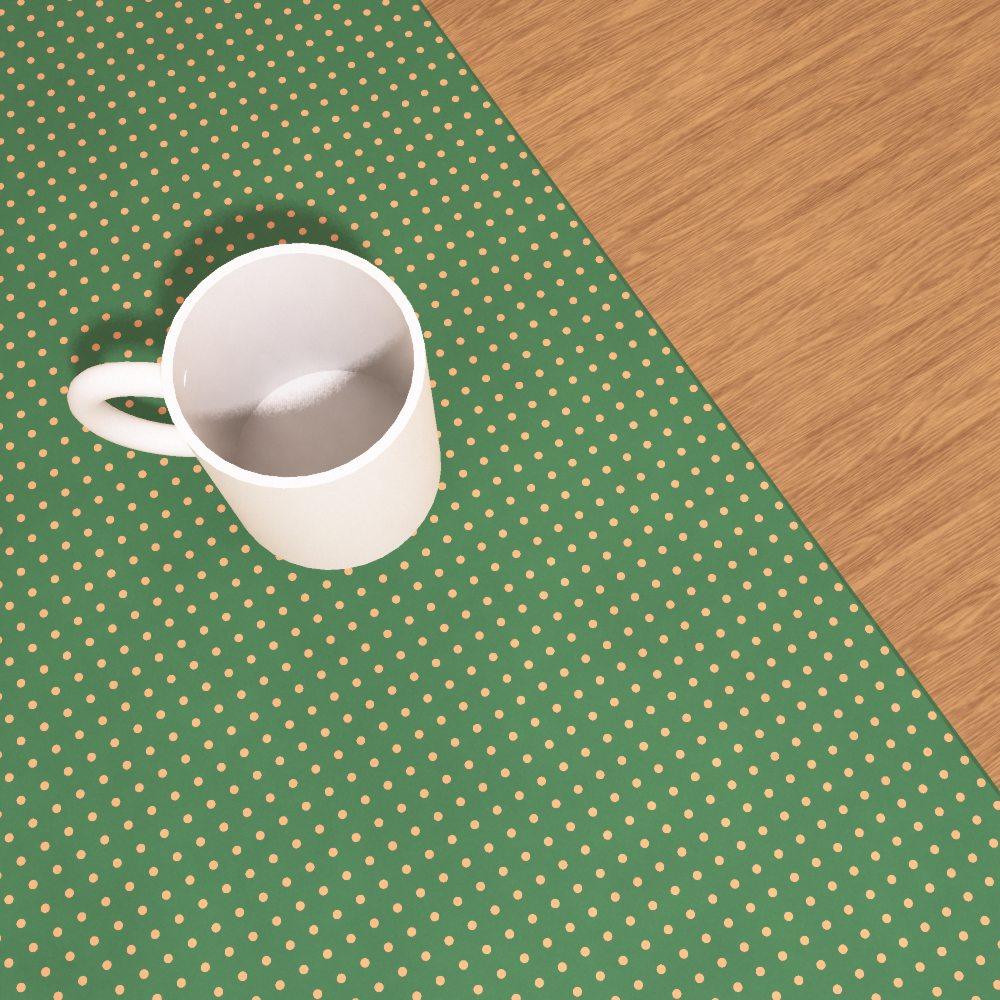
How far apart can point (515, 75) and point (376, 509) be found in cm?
110.3

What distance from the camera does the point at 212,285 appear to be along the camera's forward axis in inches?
14.57

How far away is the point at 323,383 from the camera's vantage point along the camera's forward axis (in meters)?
0.45

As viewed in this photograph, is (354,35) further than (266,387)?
Yes

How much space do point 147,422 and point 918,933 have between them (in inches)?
11.19

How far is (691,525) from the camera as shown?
442mm

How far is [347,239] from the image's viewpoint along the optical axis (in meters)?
0.47

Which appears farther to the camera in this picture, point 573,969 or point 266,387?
point 266,387

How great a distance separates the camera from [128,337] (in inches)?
18.22

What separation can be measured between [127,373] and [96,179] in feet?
0.46

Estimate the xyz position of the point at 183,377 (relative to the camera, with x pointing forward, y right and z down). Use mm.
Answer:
(376, -89, -34)

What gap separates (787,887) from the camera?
0.41m

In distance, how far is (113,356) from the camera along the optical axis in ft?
1.51

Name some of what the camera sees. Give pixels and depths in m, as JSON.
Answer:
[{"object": "mug", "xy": [291, 402], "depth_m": 0.451}]

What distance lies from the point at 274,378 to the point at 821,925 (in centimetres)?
24.4

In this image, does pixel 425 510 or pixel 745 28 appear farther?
pixel 745 28

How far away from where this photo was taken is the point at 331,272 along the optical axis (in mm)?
382

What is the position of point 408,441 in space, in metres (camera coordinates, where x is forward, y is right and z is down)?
(0.370, -0.025, -0.016)
